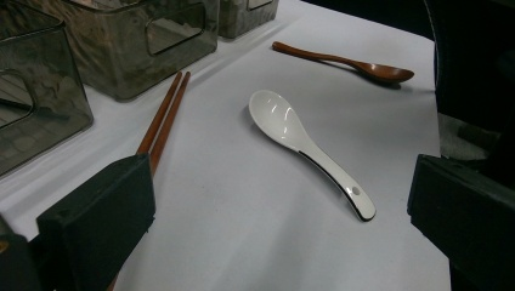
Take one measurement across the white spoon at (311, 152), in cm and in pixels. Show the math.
True size ≈ 13.4 cm
Opposite edges: (253, 94), (374, 215)
Size in pixels = √((374 − 253)² + (215 − 94)²) = 171 px
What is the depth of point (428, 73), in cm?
37.8
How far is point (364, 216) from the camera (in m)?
0.178
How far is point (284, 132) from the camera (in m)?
0.218
